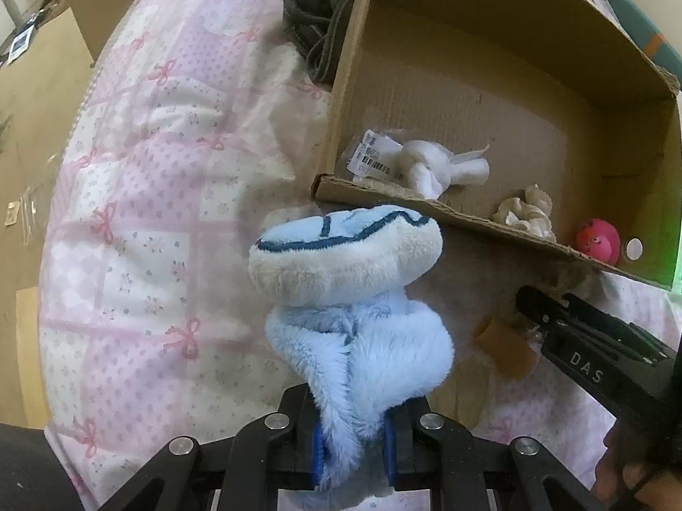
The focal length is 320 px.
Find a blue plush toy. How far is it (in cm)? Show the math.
Location: (351, 308)
Opposite edges: (288, 364), (442, 321)
Span in pixels = sqrt((442 - 288)^2 + (364 - 321)^2) = 160 px
Real span: about 5.2 cm
Distance from the camera = focal length * real span / span in pixels = 320 * 5.2 / 160 = 10.4 cm
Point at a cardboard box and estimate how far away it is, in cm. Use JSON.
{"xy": [459, 217], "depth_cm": 11.6}
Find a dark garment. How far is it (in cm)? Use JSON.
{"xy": [320, 27], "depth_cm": 20.1}
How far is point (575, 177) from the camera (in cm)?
22.8
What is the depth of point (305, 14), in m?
0.194
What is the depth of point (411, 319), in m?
0.101
